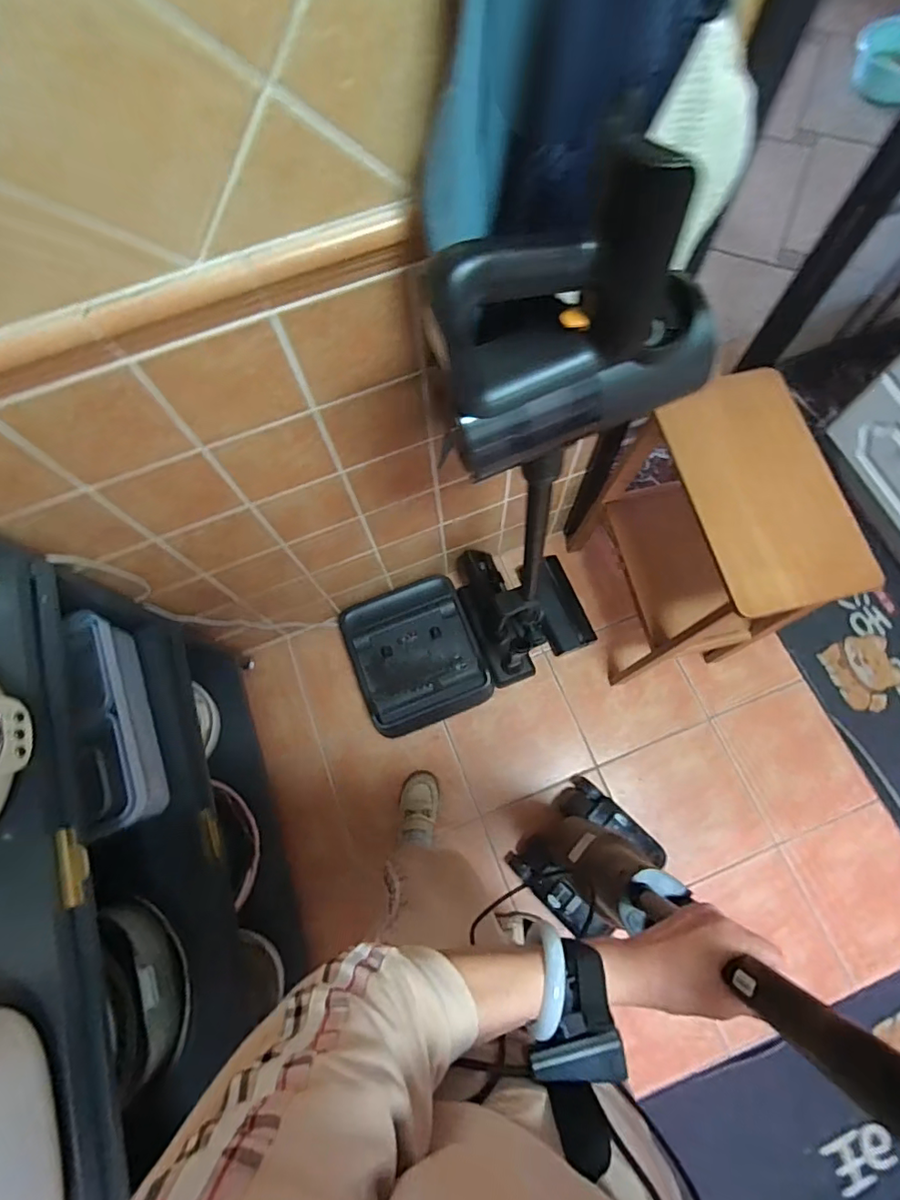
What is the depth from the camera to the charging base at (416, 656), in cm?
127.4
